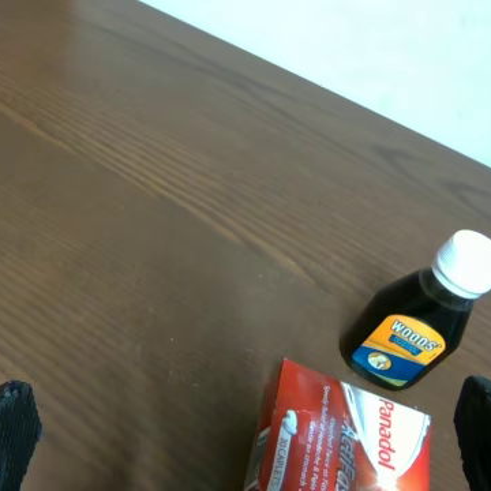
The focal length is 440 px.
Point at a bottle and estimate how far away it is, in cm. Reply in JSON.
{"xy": [401, 338], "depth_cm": 25.0}
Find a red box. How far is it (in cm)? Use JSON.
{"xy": [340, 441], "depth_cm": 21.3}
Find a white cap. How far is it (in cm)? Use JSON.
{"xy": [471, 263], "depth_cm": 21.3}
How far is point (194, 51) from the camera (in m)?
0.569
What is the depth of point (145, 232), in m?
0.321
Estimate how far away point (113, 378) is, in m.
0.240
